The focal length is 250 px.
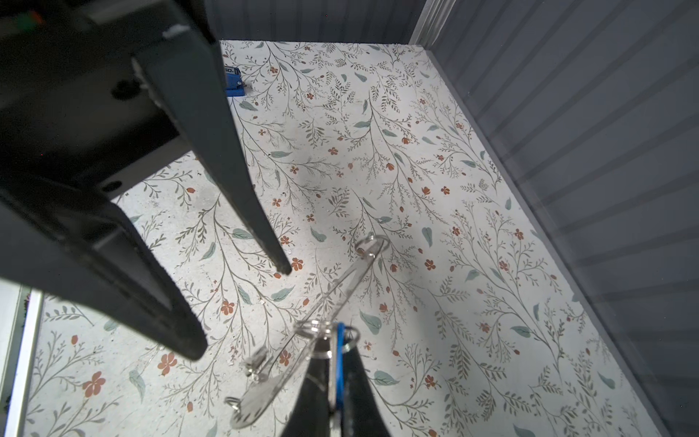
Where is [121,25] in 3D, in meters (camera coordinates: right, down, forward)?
(-0.058, -0.047, 0.066)

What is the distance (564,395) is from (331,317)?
335 mm

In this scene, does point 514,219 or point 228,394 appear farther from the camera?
point 514,219

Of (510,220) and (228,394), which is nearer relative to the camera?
(228,394)

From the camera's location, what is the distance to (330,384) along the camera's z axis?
0.070 metres

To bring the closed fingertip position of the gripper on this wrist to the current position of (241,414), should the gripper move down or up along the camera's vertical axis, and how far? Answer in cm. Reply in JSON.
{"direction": "down", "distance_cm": 14.6}

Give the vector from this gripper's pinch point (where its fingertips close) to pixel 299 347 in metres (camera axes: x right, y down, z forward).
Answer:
(-0.044, 0.100, 0.197)

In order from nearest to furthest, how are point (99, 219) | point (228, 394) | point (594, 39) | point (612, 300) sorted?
1. point (99, 219)
2. point (228, 394)
3. point (594, 39)
4. point (612, 300)

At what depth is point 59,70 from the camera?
0.061 metres

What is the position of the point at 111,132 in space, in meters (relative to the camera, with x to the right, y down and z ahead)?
(-0.081, -0.027, 0.088)

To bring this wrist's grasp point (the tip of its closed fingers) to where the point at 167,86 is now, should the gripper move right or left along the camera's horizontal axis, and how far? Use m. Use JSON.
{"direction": "left", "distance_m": 0.048}

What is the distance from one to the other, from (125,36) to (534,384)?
493 mm

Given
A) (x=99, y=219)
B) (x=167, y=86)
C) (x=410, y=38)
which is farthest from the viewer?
(x=410, y=38)

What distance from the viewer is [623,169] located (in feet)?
1.184

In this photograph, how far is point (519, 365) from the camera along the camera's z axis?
336mm

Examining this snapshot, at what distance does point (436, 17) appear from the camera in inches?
23.97

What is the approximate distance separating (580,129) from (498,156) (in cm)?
14.4

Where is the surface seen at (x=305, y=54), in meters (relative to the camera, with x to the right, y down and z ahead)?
(-0.066, -0.319, 0.527)

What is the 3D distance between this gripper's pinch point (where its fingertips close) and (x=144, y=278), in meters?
0.079

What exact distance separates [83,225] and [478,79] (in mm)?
688

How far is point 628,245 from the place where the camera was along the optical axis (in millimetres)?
370

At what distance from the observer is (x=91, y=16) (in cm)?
6.4

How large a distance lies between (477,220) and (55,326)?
57.7 centimetres

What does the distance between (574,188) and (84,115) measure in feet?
1.954

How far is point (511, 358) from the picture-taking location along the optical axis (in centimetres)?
33.7

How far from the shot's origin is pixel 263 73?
0.477 m
